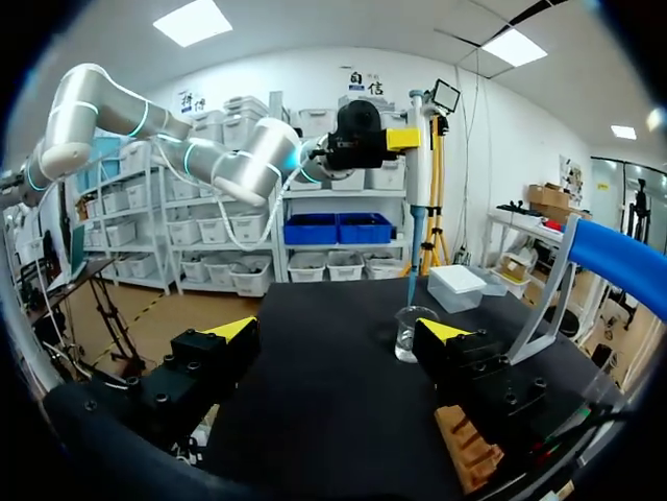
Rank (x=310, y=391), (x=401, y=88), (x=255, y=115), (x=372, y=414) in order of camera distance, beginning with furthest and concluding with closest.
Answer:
1. (x=401, y=88)
2. (x=255, y=115)
3. (x=310, y=391)
4. (x=372, y=414)

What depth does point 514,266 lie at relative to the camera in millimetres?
1622

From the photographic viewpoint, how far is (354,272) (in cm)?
181.2

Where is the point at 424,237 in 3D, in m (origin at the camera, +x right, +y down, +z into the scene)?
(0.741, -0.055, 1.780)

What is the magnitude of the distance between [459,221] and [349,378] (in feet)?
8.315

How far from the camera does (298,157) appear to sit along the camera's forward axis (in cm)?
41.1

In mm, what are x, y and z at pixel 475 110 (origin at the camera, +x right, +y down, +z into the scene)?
(1718, -1666, 1962)

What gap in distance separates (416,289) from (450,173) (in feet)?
7.009

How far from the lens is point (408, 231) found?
7.022 ft

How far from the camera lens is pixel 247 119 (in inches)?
57.06

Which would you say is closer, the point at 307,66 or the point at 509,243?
the point at 307,66

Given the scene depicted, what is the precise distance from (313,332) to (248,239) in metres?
1.558

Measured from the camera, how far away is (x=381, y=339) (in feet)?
1.261

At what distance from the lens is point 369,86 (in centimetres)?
187.1

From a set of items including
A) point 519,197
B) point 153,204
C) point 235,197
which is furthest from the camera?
point 519,197

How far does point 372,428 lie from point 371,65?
2719 mm

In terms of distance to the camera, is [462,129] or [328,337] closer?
[328,337]

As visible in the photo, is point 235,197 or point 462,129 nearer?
point 235,197

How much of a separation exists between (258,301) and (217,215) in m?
1.020

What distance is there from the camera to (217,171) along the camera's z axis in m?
0.355

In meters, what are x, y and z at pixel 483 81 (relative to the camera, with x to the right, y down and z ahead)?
(1.937, -2.160, 1.836)

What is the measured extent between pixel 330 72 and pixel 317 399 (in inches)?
100.70

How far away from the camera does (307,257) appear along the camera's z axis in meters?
2.093
